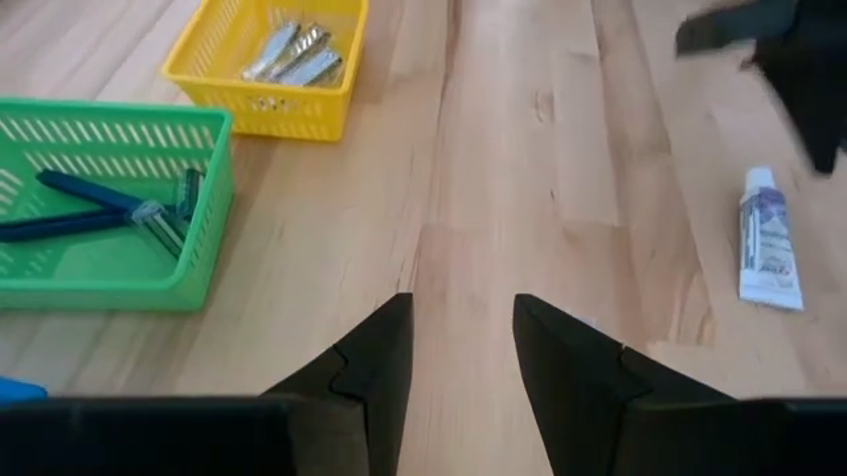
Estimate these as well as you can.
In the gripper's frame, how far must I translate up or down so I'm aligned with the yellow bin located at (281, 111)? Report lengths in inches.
The up/down move of the end effector in its own frame that lines it up with the yellow bin located at (281, 111) is 1.6 in up.
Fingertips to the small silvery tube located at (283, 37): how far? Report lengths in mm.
About 328 mm from the small silvery tube located at (283, 37).
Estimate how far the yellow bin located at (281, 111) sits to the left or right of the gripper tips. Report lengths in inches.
Just about 4.1 in left.
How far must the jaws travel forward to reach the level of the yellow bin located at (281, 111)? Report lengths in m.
Roughly 0.191 m ahead of the tips.
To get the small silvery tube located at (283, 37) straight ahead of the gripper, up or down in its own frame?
In gripper coordinates, the vertical direction toward the small silvery tube located at (283, 37) is up.
